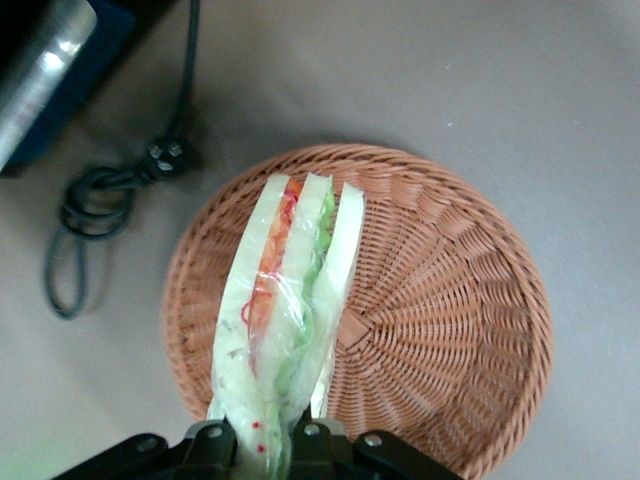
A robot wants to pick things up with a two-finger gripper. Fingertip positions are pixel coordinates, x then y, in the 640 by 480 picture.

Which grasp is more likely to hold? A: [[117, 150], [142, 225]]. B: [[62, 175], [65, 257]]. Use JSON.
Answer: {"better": "A", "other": "slips"}

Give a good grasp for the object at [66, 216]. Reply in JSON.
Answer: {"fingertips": [[108, 150], [145, 202]]}

